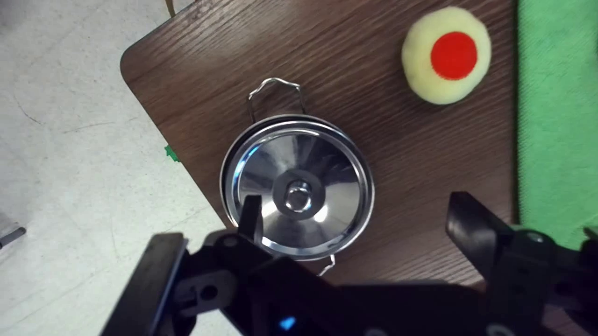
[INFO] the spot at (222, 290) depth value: 0.115 m
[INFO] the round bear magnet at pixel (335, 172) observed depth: not in frame
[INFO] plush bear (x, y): no plush bear visible
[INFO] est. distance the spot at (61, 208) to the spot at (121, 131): 0.342 m
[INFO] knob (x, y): (298, 197)
